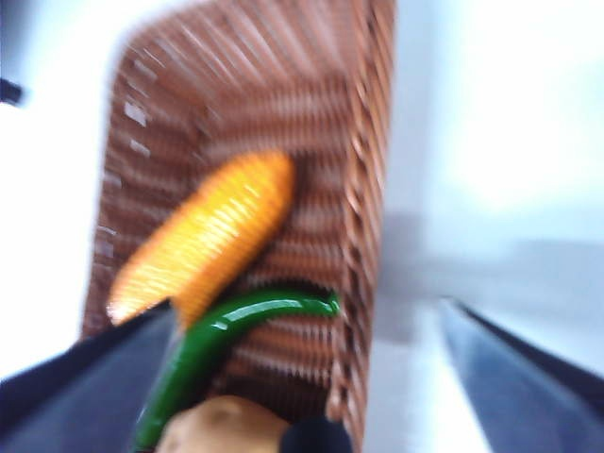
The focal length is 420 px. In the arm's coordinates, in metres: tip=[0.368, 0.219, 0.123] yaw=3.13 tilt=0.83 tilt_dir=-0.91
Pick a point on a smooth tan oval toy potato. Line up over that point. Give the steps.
Smooth tan oval toy potato: at (221, 427)
Where the gripper would land: (423, 318)
Gap right in the image ≈ 0.028 m (measured parallel to the ground, though from here the point appears left of the landing spot)
Gap up in the image ≈ -0.022 m
Image right, in the arm's axes = (cos(yaw), sin(yaw)) = (cos(3.13), sin(3.13)) = (-1.000, 0.012)
Image up, in the arm's axes = (-sin(yaw), cos(yaw)) = (-0.012, -1.000)
Move = gap right × image right + gap up × image up = 0.028 × (-1.000, 0.012) + (-0.022) × (-0.012, -1.000) = (-0.028, 0.022) m
Target = tip + move = (0.368, 0.219) + (-0.028, 0.022) = (0.340, 0.241) m
Length of the move = √((-0.028)² + 0.022²) = 0.036 m
Already lined up (within 0.02 m)? 0.036 ≥ 0.02, so no
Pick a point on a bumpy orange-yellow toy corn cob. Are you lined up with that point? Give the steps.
Bumpy orange-yellow toy corn cob: at (203, 235)
Where the gripper would land: (423, 318)
Gap right in the image ≈ -0.095 m
Gap up in the image ≈ 0.041 m
Image right, in the arm's axes = (cos(yaw), sin(yaw)) = (cos(3.13), sin(3.13)) = (-1.000, 0.012)
Image up, in the arm's axes = (-sin(yaw), cos(yaw)) = (-0.012, -1.000)
Move = gap right × image right + gap up × image up = -0.095 × (-1.000, 0.012) + 0.041 × (-0.012, -1.000) = (0.095, -0.042) m
Target = tip + move = (0.368, 0.219) + (0.095, -0.042) = (0.463, 0.177) m
Length of the move = √(0.095² + (-0.042)²) = 0.104 m
Lined up (within 0.02 m)? 0.104 ≥ 0.02, so no
